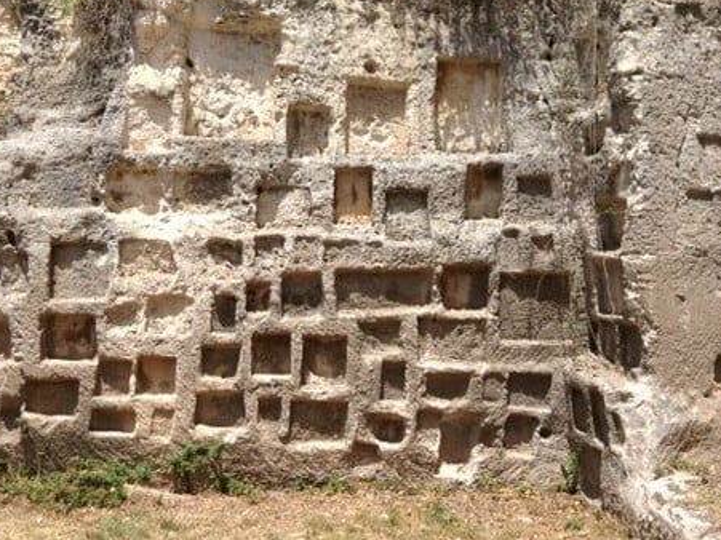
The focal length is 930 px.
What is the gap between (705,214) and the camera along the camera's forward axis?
6378mm

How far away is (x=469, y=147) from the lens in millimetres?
7483

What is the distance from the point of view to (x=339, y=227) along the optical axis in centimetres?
709

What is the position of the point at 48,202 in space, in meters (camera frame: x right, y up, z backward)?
(-2.35, 0.51, -6.91)

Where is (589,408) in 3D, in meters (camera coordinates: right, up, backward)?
(1.63, -0.98, -6.71)

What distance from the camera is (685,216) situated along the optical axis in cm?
633

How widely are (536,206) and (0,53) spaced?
4646 millimetres

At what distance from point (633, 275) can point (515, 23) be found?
2.34m

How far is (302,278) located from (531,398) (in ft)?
6.37

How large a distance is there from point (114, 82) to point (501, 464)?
420 centimetres

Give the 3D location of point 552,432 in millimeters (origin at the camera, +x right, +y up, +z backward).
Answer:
(1430, -1209, -7030)

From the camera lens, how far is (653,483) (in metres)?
6.01

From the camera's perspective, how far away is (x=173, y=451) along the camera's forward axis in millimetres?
6795

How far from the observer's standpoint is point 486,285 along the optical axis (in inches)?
280

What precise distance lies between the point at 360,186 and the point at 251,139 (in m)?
0.92

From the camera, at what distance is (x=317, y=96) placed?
721 centimetres

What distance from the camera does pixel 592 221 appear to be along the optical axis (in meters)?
6.89

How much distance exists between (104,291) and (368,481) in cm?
242
